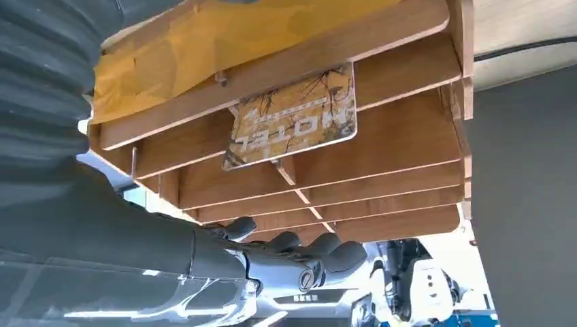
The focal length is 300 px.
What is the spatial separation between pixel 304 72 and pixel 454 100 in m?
0.08

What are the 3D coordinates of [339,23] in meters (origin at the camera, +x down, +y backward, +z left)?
(-0.060, -0.124, -0.021)

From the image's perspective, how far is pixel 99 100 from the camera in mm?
180

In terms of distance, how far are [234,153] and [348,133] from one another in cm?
4.7

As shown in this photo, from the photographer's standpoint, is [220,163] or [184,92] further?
[220,163]

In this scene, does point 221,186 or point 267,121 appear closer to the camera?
point 267,121

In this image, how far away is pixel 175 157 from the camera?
0.607 feet

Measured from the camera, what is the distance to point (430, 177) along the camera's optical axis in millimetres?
182

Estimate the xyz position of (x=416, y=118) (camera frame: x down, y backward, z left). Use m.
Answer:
(-0.028, -0.174, -0.076)

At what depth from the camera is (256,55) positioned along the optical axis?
0.454ft

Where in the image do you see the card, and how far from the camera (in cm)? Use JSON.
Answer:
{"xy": [293, 117], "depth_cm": 11.5}

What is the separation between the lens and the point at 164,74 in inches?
6.50

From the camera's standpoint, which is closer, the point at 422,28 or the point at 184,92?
the point at 422,28

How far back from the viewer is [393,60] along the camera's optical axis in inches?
5.30

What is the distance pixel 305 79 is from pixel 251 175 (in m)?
0.10

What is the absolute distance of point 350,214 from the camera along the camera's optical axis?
8.70 inches

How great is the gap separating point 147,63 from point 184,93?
0.04 meters

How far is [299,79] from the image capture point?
0.13 meters
